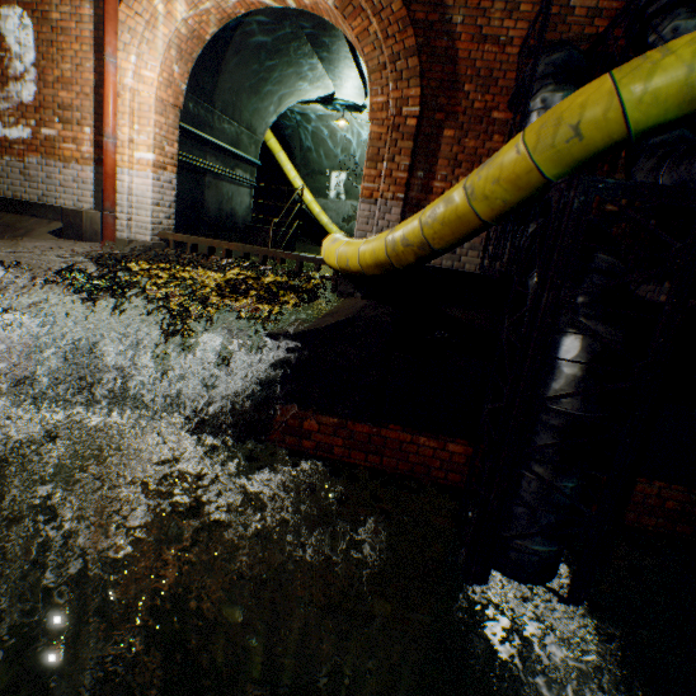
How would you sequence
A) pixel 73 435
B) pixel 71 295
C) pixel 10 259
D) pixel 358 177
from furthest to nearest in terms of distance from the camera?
pixel 358 177 → pixel 10 259 → pixel 71 295 → pixel 73 435

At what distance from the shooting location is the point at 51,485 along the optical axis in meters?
4.85

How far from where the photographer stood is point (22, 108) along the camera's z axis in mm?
6131

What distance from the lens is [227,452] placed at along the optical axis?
430 centimetres

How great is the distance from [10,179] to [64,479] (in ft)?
16.3

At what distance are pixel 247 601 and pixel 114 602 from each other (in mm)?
1991

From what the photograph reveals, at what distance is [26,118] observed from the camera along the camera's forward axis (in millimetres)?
6159

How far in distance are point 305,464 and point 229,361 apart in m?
1.29

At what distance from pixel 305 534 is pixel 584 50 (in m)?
6.44

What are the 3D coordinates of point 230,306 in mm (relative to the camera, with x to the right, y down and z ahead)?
(-1552, -558, 5395)

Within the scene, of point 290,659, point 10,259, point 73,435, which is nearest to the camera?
point 73,435

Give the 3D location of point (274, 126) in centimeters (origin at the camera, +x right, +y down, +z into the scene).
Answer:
(-264, -809, 1453)

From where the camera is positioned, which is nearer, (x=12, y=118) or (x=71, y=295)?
(x=71, y=295)

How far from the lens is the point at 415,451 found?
154 inches

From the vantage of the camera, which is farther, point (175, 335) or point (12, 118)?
point (12, 118)

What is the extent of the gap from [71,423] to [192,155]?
5.83 m

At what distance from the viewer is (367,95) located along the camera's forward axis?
10807mm

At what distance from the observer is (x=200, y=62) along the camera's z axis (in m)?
7.22

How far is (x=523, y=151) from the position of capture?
2530 millimetres

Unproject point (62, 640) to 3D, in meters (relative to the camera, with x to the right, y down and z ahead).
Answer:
(-3.47, 3.56, 5.16)

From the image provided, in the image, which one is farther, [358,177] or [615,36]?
[358,177]

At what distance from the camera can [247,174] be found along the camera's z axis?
34.6 ft

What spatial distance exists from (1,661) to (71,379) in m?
3.61
